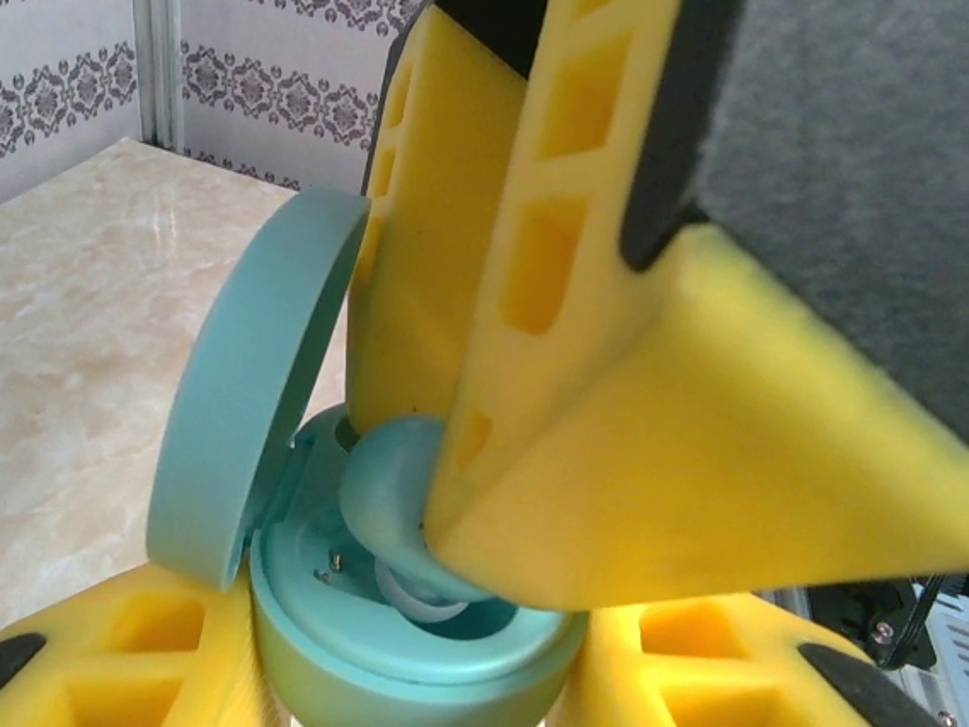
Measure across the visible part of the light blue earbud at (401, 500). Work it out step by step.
Physical span ≈ 2.0 cm
Endpoints: (380, 427), (435, 620)
Apparent span = √((435 − 380)² + (620 − 427)²) = 201 px
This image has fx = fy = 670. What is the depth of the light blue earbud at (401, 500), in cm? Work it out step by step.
Distance from the camera = focal length × physical span ÷ apparent span = 670 × 2.0 ÷ 201 = 6.7 cm
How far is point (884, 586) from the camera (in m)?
0.449
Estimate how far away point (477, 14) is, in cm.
9.3
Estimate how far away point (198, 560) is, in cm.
6.4
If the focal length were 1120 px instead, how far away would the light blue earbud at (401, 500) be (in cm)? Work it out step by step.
Distance from the camera = focal length × physical span ÷ apparent span = 1120 × 2.0 ÷ 201 = 11.1 cm
